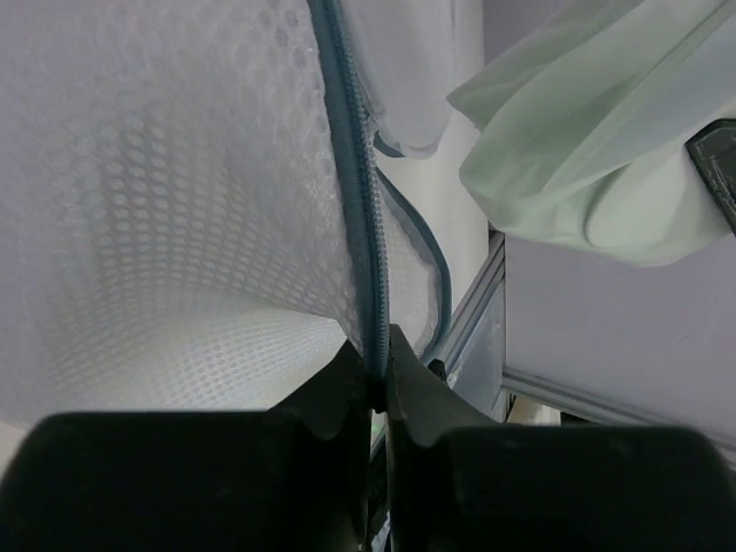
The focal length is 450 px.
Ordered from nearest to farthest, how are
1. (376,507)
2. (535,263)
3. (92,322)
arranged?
(92,322)
(376,507)
(535,263)

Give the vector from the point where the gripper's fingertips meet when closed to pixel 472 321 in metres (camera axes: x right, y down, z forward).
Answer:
(0.121, 0.036, 0.410)

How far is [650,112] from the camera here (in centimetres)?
15.7

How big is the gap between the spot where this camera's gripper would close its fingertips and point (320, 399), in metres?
0.07

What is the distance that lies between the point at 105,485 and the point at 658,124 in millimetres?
188

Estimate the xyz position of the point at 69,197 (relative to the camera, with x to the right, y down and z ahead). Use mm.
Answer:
(-92, -24, 134)

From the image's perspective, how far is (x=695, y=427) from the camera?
63.8cm

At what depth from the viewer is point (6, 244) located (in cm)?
12.6

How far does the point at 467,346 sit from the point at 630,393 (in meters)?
0.30

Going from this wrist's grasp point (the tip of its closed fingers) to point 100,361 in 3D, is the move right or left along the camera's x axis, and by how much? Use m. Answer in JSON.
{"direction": "left", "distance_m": 0.096}

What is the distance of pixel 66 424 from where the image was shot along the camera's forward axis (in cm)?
3.4

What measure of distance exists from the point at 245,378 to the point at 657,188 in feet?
0.63

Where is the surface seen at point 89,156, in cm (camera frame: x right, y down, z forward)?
(-8.7, -3.7, 13.6)

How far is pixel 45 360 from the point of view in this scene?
14.3cm

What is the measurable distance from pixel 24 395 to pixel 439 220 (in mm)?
329

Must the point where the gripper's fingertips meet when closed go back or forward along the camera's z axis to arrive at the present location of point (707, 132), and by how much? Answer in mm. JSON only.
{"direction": "forward", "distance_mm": 23}

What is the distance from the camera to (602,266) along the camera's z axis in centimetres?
57.7

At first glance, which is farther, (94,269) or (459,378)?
(459,378)

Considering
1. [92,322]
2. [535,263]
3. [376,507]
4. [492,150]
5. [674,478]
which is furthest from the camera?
[535,263]

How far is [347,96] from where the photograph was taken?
99mm

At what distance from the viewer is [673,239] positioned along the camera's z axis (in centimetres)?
20.2

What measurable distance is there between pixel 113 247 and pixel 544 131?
158 millimetres

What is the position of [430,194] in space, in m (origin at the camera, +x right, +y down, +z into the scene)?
(0.048, -0.070, 0.382)

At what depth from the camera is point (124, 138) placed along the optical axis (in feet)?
0.45

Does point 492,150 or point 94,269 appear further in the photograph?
point 492,150

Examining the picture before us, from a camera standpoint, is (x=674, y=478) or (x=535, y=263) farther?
(x=535, y=263)

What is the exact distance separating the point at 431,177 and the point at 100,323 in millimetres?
282
